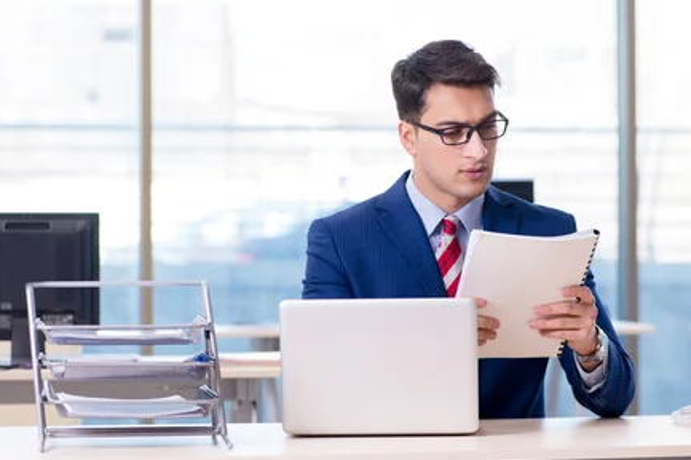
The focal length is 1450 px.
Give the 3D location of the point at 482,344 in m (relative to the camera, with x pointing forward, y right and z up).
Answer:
(2.36, 0.22, -0.19)

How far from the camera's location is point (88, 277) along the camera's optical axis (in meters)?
4.04

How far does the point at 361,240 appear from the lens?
2673 mm

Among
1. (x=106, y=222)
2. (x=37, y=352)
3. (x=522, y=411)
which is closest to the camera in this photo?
(x=37, y=352)

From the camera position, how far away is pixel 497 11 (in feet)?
20.3

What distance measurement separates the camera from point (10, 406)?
13.5 ft

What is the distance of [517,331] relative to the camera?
7.78ft

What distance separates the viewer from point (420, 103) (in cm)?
261

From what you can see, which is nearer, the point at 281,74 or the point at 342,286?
the point at 342,286

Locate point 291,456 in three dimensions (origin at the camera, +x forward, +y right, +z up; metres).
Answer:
(2.11, -0.08, -0.33)

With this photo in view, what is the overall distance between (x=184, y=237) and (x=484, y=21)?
157 cm

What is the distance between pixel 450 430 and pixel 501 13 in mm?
4146

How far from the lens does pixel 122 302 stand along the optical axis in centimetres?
603

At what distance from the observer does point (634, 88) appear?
20.5 feet

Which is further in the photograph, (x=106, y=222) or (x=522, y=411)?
(x=106, y=222)

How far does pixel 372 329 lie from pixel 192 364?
295 mm

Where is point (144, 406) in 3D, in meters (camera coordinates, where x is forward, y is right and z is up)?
(2.23, -0.31, -0.27)

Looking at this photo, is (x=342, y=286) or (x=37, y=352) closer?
(x=37, y=352)

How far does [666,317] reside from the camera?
6.29 m

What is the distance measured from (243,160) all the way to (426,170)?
3458 millimetres

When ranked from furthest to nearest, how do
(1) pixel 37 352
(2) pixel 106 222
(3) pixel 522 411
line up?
(2) pixel 106 222 > (3) pixel 522 411 > (1) pixel 37 352

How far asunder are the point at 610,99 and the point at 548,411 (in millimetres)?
1561

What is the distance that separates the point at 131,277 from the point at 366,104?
122 centimetres
